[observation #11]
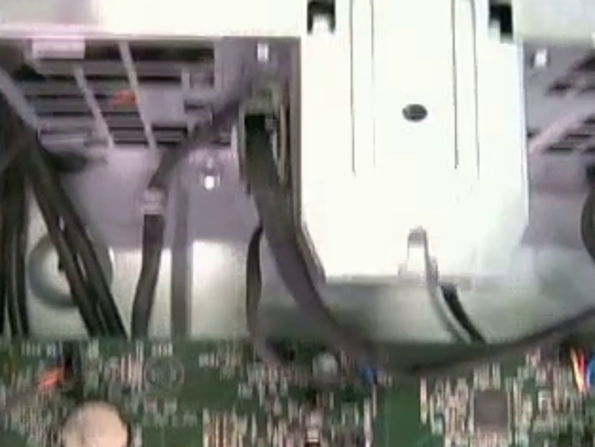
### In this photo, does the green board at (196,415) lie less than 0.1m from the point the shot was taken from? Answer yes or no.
no

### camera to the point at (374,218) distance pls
0.160m

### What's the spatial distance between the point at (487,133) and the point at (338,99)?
0.032m

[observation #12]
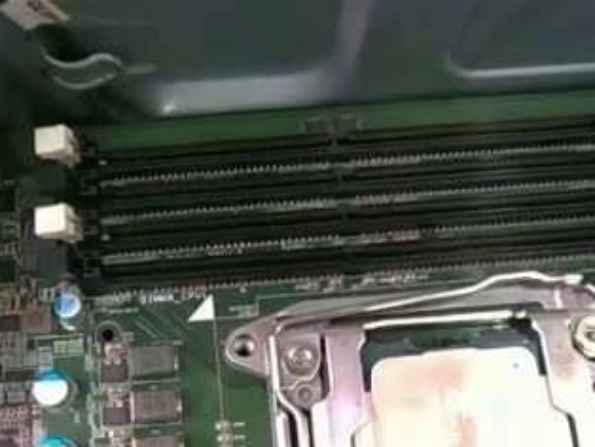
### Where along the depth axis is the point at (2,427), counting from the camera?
0.165m

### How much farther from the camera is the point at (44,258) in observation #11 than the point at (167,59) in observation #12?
0.063m

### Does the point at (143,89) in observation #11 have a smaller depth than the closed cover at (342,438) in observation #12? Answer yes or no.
no

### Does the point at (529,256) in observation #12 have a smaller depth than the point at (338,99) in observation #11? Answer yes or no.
no

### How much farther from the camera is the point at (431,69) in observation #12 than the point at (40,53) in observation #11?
0.026m

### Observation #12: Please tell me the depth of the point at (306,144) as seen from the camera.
0.197m

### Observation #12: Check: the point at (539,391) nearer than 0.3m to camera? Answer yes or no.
yes

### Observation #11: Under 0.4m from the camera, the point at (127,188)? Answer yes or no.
yes

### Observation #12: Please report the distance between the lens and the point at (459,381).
0.171m

